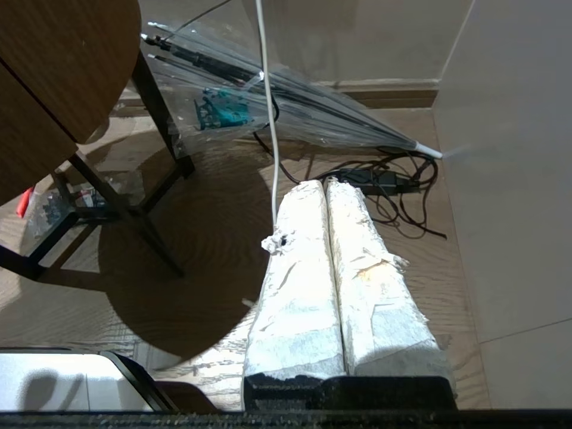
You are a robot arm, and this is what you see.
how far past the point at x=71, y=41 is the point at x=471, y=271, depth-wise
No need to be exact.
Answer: Roughly 39 cm.
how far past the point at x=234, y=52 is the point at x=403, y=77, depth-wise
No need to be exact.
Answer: Roughly 12 cm.
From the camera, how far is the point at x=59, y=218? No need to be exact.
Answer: Roughly 74 cm.
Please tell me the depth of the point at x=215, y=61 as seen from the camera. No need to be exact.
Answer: Roughly 68 cm.
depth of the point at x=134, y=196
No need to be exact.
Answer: Roughly 77 cm.
